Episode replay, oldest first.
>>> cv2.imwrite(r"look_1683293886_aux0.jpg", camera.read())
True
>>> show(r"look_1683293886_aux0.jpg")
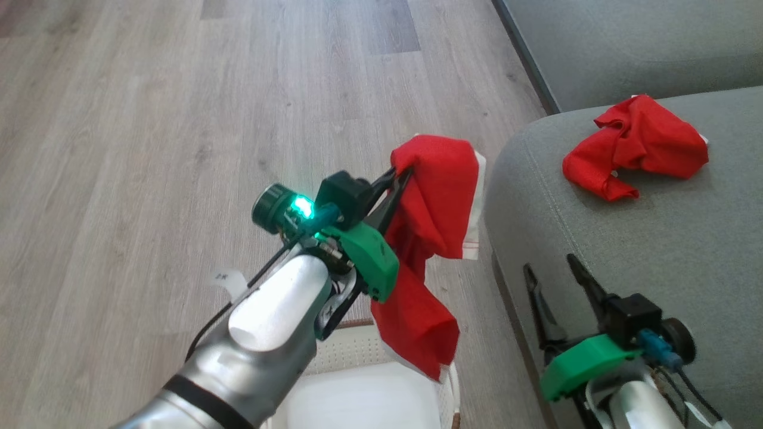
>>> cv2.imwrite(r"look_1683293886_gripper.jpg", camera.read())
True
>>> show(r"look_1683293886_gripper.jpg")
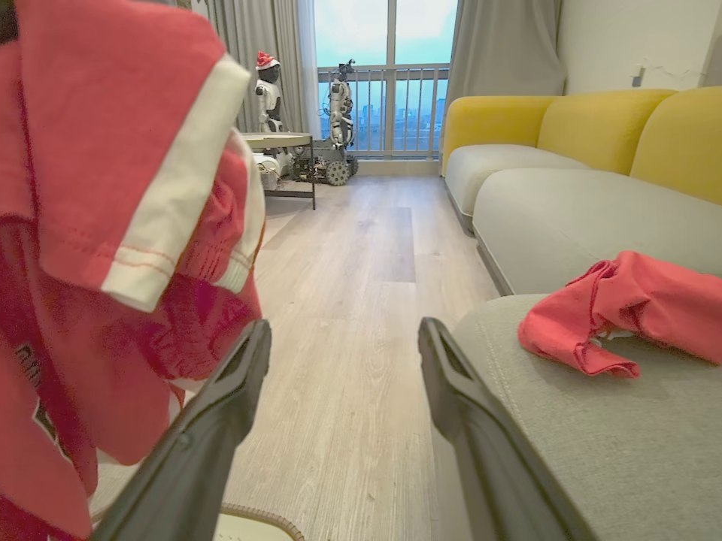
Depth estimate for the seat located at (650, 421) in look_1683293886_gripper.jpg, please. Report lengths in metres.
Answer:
approx. 0.32 m
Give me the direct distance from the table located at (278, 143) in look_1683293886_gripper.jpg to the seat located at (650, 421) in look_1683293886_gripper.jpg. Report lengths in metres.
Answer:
approx. 2.18 m
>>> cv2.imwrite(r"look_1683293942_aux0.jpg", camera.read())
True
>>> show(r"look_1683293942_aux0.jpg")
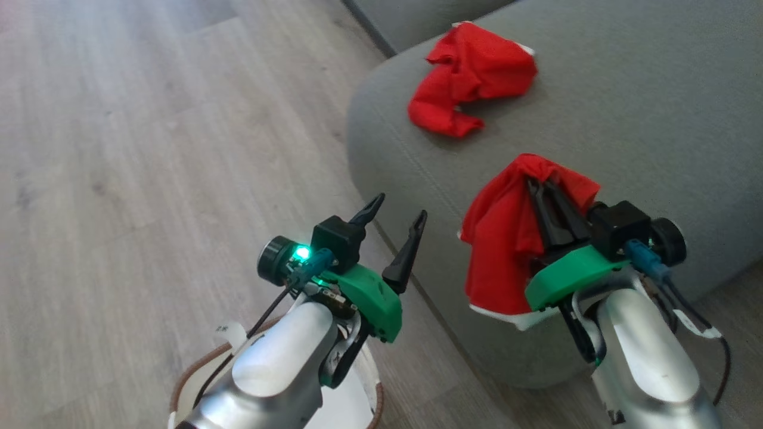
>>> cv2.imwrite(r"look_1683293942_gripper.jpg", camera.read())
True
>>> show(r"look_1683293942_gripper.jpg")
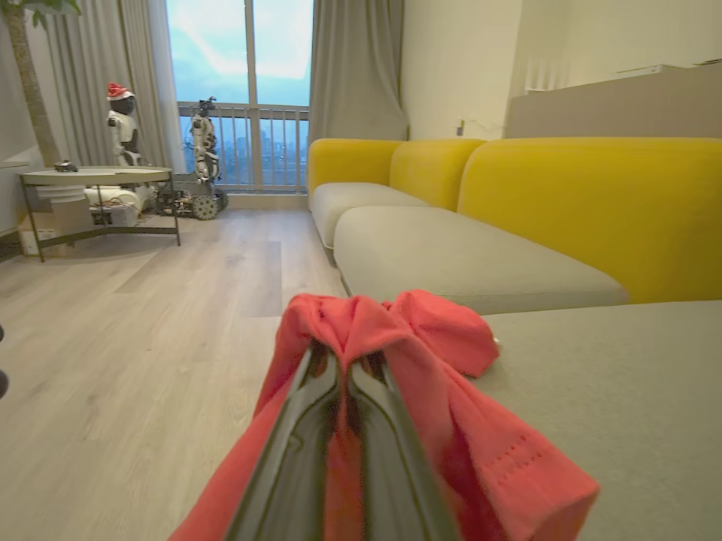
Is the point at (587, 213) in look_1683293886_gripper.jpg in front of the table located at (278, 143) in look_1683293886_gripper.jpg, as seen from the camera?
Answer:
yep
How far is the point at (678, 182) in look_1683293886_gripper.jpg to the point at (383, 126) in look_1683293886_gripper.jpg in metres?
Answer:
approx. 2.92 m
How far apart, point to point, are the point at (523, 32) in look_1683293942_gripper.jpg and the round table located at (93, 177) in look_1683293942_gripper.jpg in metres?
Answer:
approx. 2.33 m
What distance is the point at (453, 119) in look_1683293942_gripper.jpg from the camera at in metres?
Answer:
approx. 2.61 m
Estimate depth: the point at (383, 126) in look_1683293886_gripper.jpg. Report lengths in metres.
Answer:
approx. 3.86 m
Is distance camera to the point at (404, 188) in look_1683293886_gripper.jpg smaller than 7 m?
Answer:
yep
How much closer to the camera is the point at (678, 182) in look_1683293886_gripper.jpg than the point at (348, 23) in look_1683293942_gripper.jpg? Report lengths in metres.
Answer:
2.03 m
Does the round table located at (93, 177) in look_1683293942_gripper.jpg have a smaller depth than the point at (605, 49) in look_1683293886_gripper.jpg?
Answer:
yep
